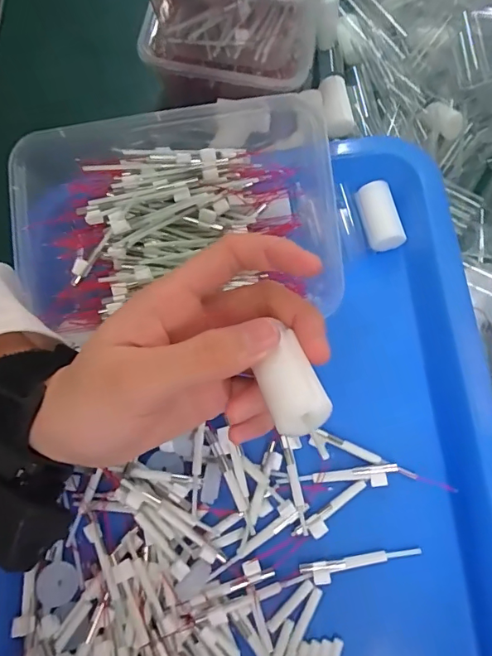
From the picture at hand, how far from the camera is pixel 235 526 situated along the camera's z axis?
0.844 feet

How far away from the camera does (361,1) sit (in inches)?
16.32

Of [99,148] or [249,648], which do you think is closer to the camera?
[249,648]

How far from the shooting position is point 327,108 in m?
0.354

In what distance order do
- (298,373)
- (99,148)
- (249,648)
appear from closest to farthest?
(298,373), (249,648), (99,148)

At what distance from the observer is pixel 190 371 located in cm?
17.8

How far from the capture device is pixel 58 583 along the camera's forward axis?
25.3 cm

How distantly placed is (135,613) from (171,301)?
0.532ft

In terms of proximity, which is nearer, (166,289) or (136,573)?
(166,289)

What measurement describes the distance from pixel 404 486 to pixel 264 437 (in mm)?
79

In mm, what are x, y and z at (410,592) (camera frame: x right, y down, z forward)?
(83, 134, 240)

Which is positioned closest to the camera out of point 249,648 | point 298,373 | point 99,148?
point 298,373

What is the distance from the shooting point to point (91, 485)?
0.860 feet

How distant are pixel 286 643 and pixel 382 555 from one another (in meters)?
0.065

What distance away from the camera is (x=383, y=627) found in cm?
23.7

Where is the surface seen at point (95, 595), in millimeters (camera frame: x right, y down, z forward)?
(-77, 137, 244)

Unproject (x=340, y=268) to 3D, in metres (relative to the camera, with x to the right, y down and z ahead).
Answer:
(0.063, -0.039, 0.316)

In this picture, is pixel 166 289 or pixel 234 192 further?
pixel 234 192

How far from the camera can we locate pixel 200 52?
32.8 cm

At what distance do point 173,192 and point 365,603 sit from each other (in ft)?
0.777

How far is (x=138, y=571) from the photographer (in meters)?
0.243

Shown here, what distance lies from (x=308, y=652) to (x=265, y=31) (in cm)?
36.7

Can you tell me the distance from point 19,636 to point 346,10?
498mm
